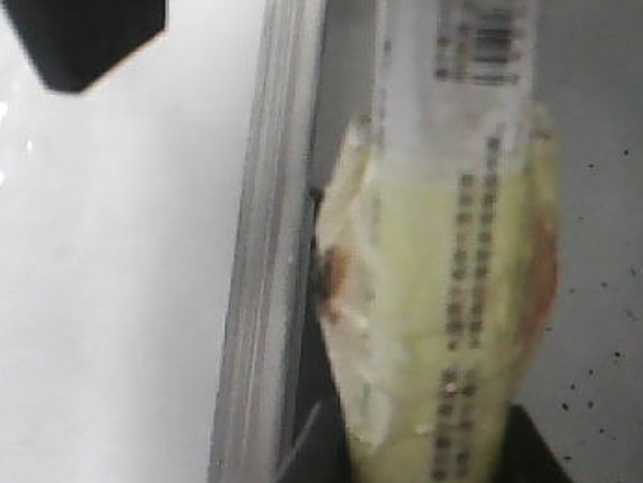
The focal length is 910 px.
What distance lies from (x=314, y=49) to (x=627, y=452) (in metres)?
0.80

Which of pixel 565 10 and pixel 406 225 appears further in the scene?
pixel 565 10

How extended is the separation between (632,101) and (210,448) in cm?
91.5

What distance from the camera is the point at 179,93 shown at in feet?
0.88

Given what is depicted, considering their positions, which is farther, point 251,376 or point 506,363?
point 251,376

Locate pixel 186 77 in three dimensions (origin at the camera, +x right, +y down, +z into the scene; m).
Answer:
(-0.038, -0.047, 0.268)

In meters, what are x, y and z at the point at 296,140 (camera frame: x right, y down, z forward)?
(-0.007, -0.031, 0.277)

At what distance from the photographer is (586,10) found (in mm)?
1101

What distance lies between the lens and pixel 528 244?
91 millimetres

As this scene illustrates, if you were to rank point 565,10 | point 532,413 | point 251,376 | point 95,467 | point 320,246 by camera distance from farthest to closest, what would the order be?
point 565,10 > point 532,413 > point 251,376 > point 95,467 > point 320,246

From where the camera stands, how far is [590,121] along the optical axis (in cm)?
106.4

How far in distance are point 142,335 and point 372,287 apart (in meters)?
0.17

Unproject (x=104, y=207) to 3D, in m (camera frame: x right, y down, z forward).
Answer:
(-0.057, -0.009, 0.253)

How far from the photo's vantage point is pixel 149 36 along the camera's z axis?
0.11 metres

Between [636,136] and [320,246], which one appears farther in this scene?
[636,136]

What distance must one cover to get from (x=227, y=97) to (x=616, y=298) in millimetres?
818

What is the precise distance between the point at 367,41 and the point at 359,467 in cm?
21.9

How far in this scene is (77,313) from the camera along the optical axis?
0.809 feet

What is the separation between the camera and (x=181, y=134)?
26.6 cm

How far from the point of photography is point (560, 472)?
3.70 inches

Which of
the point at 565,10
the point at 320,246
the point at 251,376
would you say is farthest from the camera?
the point at 565,10

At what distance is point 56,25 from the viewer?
0.310 ft

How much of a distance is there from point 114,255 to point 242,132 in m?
0.05
